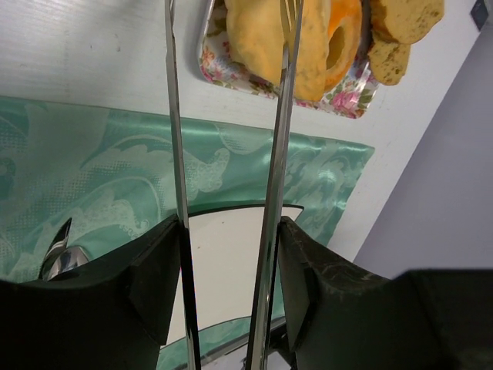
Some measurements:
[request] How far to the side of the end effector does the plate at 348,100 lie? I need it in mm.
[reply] Probably 153 mm to the right.
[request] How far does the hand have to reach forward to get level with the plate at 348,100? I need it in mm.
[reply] Estimated 277 mm.
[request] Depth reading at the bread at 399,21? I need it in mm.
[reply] Close to 319 mm.
